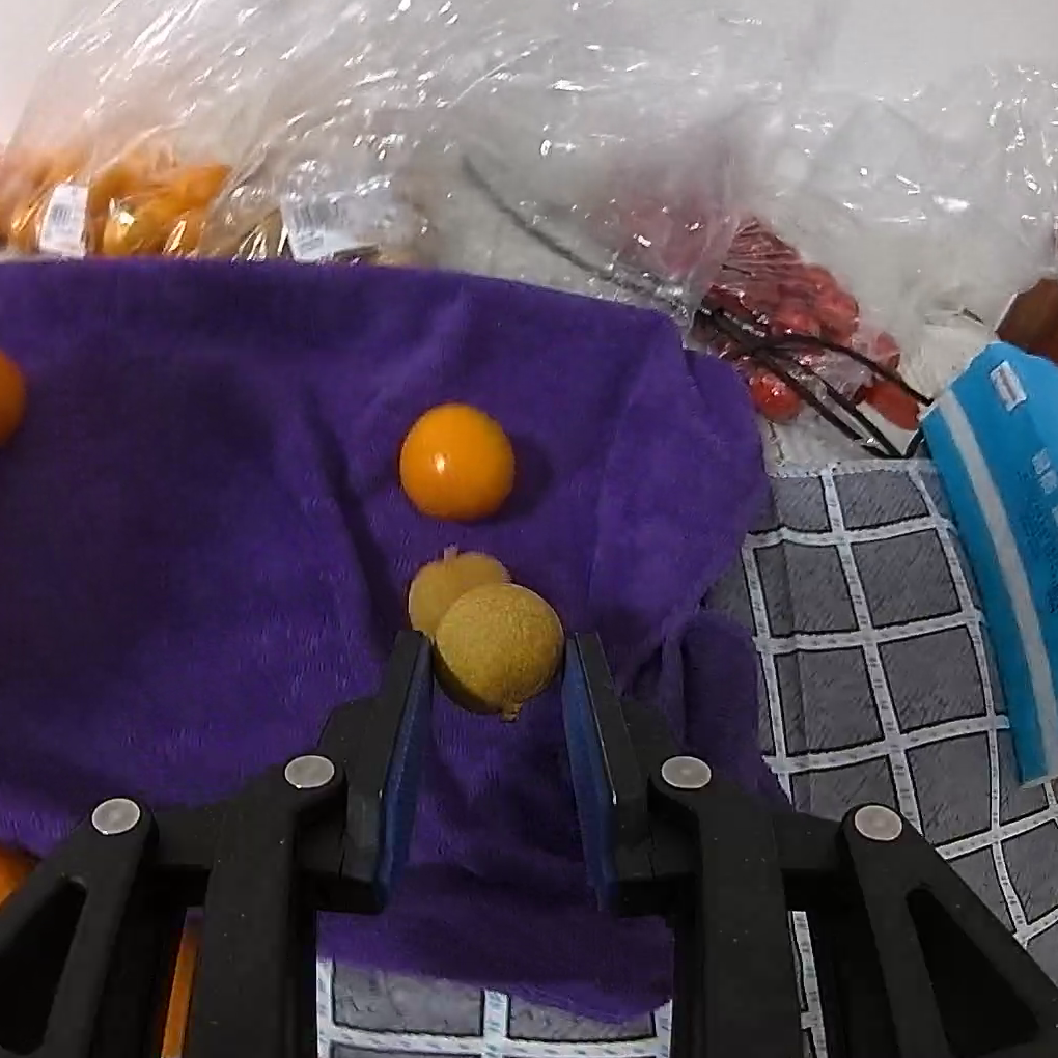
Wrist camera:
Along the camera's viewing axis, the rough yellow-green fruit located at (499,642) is 4.4 in out.
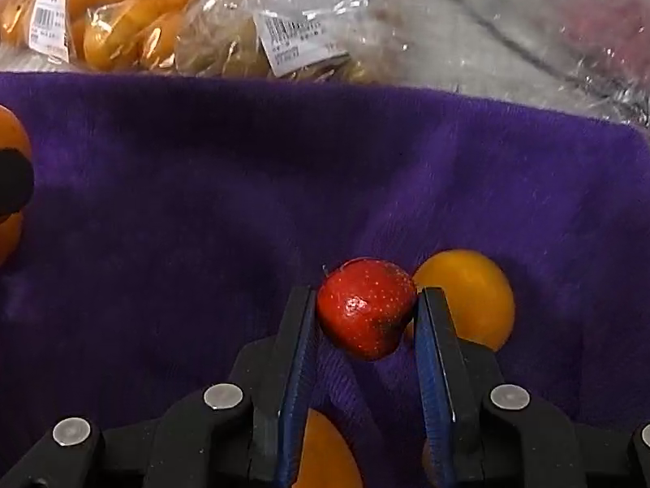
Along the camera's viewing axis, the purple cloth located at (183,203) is 7.3 in out.
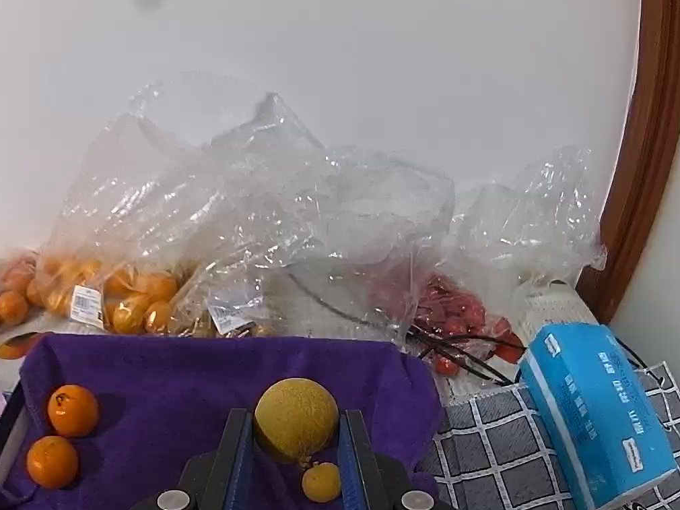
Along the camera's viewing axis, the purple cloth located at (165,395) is 13.2 in out.
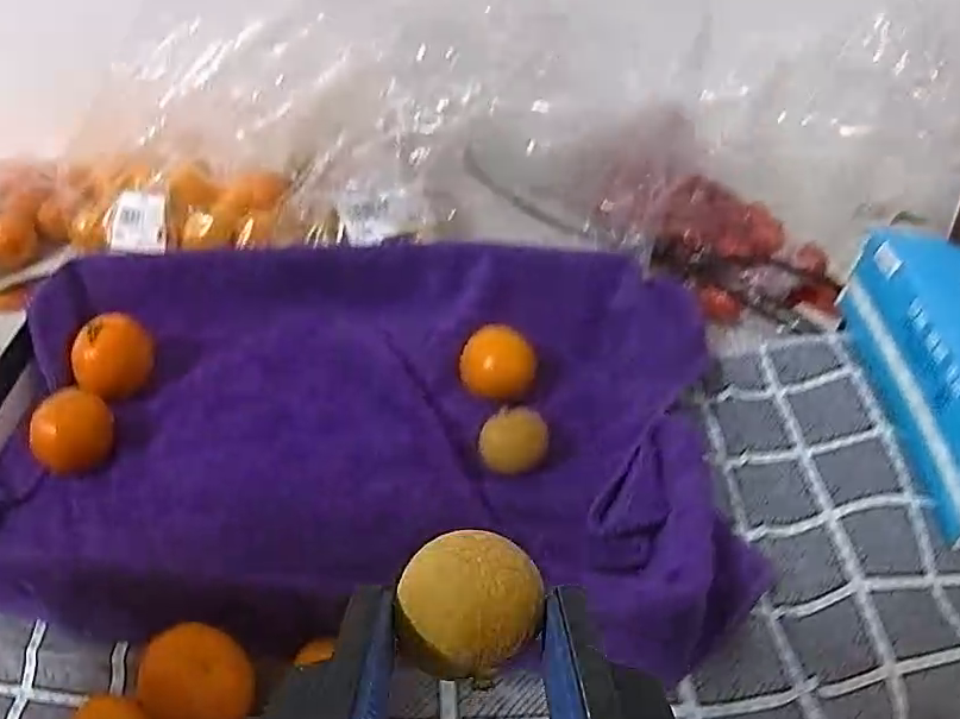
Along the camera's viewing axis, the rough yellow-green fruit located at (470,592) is 4.3 in out.
